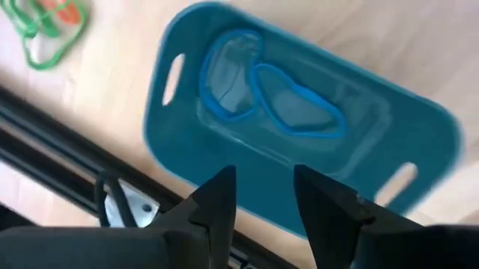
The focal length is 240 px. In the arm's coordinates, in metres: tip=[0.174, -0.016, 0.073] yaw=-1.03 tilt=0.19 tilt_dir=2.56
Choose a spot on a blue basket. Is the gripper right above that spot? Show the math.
Blue basket: at (299, 142)
Where the gripper would land: (273, 118)
Offset right in the image ≈ 0.020 m
Offset up in the image ≈ -0.019 m
Image right, in the arm's axes = (cos(yaw), sin(yaw)) = (cos(-1.03), sin(-1.03)) = (0.515, -0.857)
Image up, in the arm's axes = (-sin(yaw), cos(yaw)) = (0.857, 0.515)
Move = offset right × image right + offset up × image up = 0.020 × (0.515, -0.857) + (-0.019) × (0.857, 0.515) = (-0.006, -0.027) m
Goal = tip + move = (0.174, -0.016) + (-0.006, -0.027) = (0.168, -0.043) m
Length of the move = √((-0.006)² + (-0.027)²) = 0.028 m
Lined up (within 0.02 m)? 0.028 ≥ 0.02, so no
